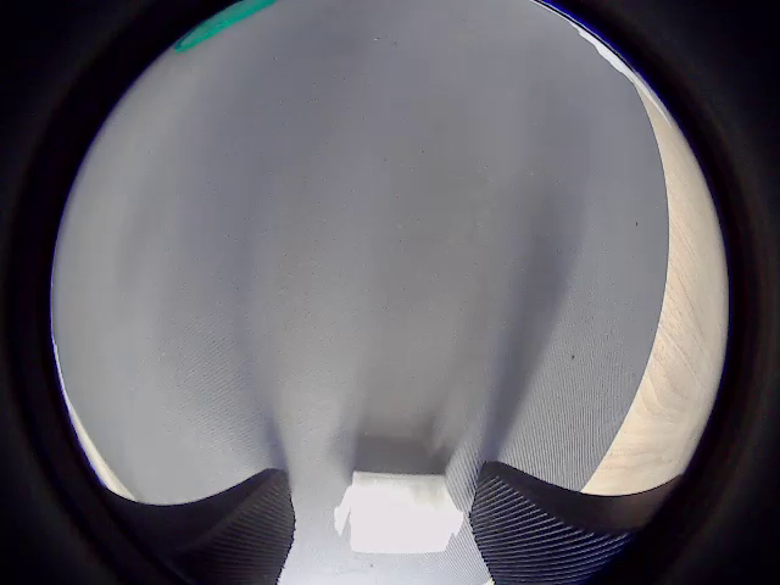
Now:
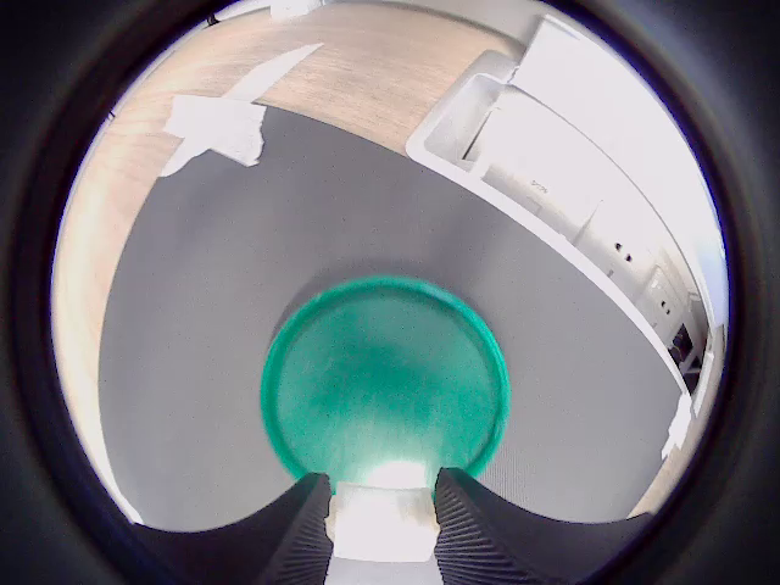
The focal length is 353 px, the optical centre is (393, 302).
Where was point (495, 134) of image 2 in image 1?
out of view
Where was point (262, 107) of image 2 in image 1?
out of view
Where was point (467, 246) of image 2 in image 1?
out of view
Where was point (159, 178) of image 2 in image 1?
out of view
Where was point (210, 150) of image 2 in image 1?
out of view
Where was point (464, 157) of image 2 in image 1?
out of view
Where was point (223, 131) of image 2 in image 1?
out of view
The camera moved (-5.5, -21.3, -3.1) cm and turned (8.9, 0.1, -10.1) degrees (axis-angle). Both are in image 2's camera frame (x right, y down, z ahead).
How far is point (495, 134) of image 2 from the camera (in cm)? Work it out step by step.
In image 1: out of view, so can't triangulate
Depth ≈ 13.0 cm
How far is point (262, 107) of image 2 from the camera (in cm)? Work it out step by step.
In image 1: out of view, so can't triangulate
Depth ≈ 12.6 cm
